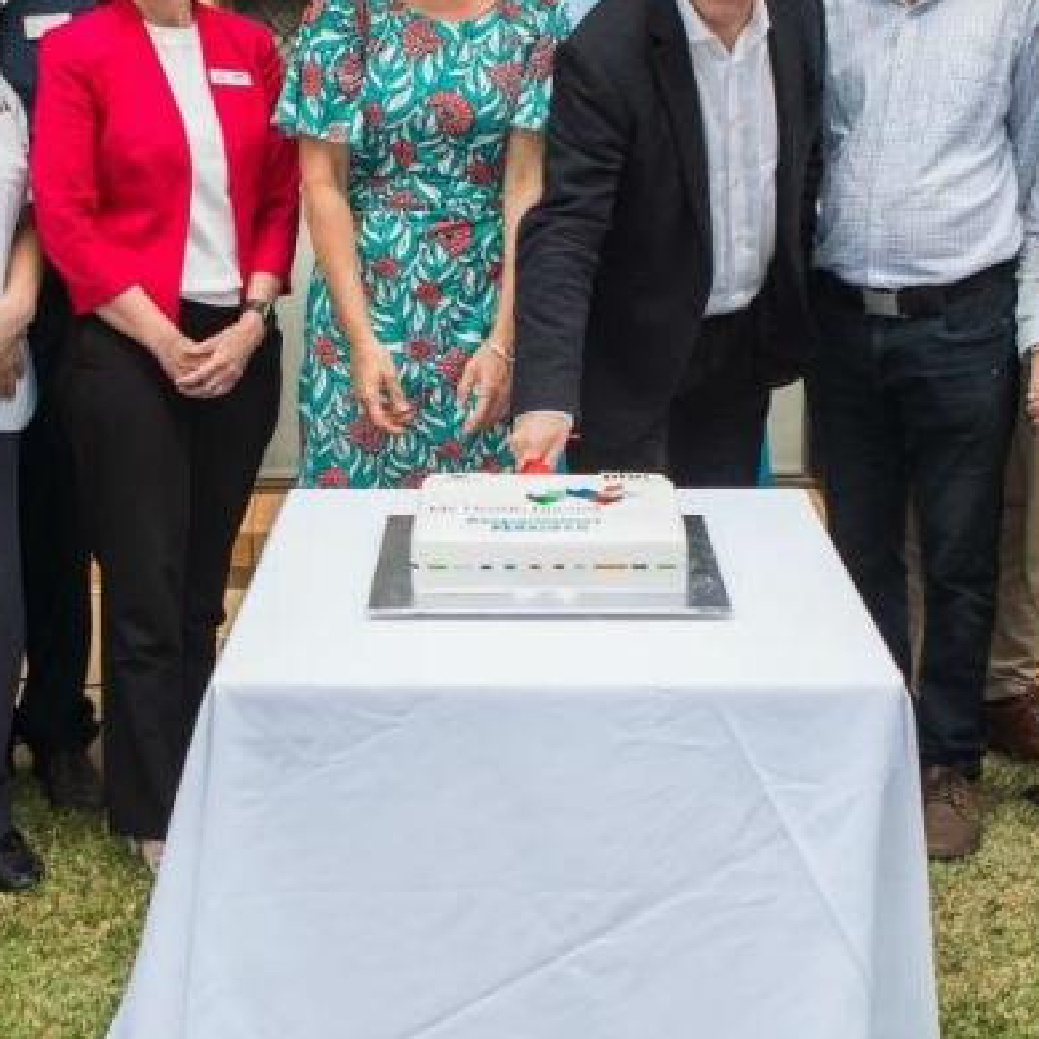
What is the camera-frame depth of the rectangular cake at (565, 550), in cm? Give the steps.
Opposite edges: (409, 541), (688, 541)
Real size across the line of sight ~ 30.0 cm
Size in the image = 688 - 409 = 279 px
Focal length ~ 1940 px
Distance from the camera = focal length * real size / size in the image = 1940 * 30.0 / 279 = 208.6 cm
